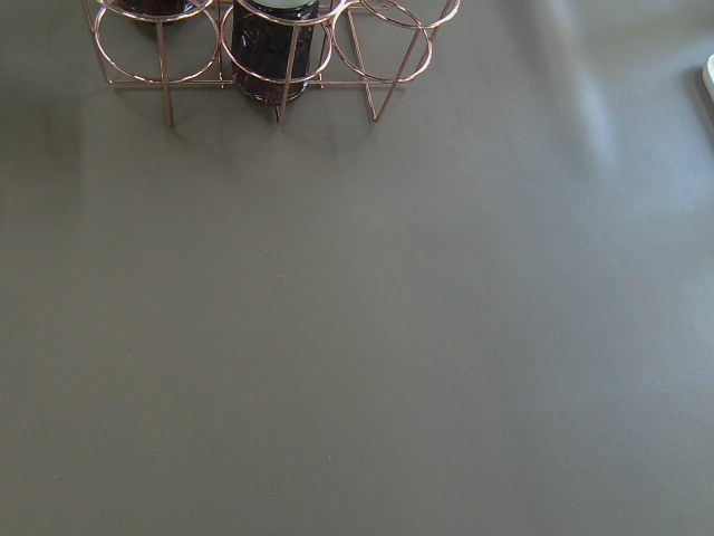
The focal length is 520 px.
Please report the distance between the lens and pixel [71, 511]. A rough figure will do.
about 32 cm

Please report the distance between the lens and pixel [297, 220]. A rough figure will do.
about 42 cm

Please report the distance between the lens and pixel [35, 338]. A rough figure will do.
about 34 cm

